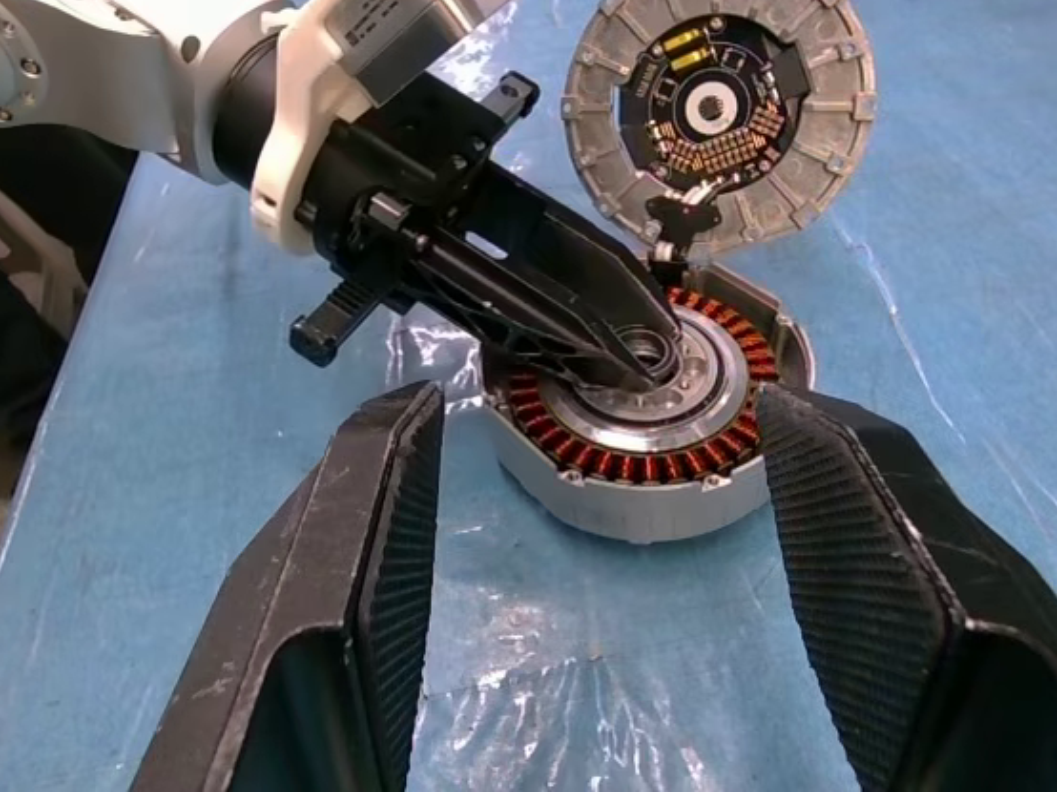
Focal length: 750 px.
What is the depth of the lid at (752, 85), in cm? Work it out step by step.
Actual size ≈ 8.9 cm
Edge pixels: (579, 168), (865, 33)
Size in pixels = √((865 - 579)² + (168 - 33)²) = 316 px
Depth = focal length · actual size / size in pixels = 750 · 8.9 / 316 = 21.1 cm
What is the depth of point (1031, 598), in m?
0.06
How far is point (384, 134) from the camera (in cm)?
18.7
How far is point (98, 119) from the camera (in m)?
0.21
